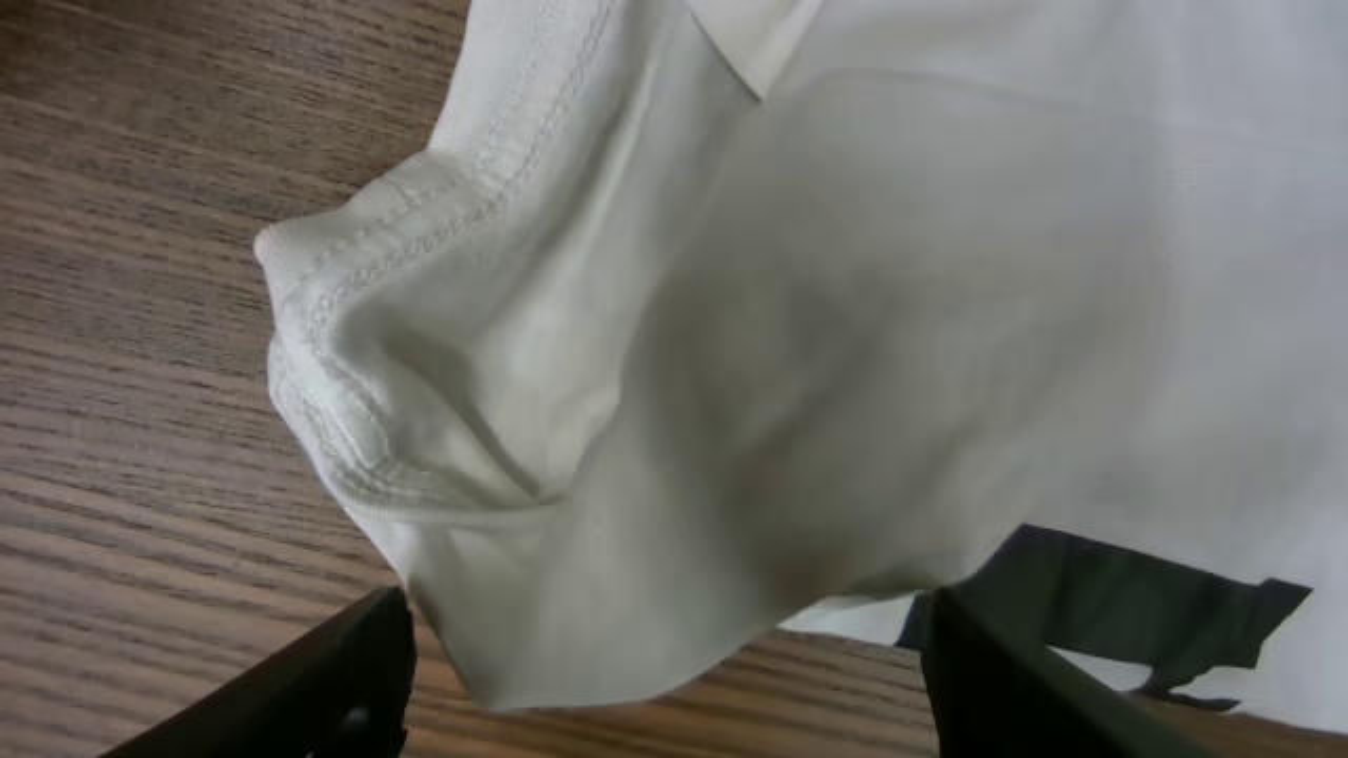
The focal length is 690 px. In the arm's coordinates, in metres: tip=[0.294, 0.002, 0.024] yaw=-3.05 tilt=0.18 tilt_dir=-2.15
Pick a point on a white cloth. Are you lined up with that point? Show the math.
White cloth: at (719, 344)
Going straight down, the gripper lands at: (653, 525)
Error right in the picture ≈ 0.012 m
Error up in the picture ≈ 0.032 m
Picture right, in the arm's axes = (cos(yaw), sin(yaw)) = (cos(-3.05), sin(-3.05)) = (-0.996, -0.091)
Picture up, in the arm's axes = (-sin(yaw), cos(yaw)) = (0.091, -0.996)
Move = error right * picture right + error up * picture up = 0.012 * (-0.996, -0.091) + 0.032 * (0.091, -0.996) = (-0.009, -0.033) m
Target = tip + move = (0.294, 0.002) + (-0.009, -0.033) = (0.285, -0.031) m
Distance to move = sqrt((-0.009)^2 + (-0.033)^2) = 0.034 m
Lined up (within 0.02 m)? 0.034 >= 0.02, so no
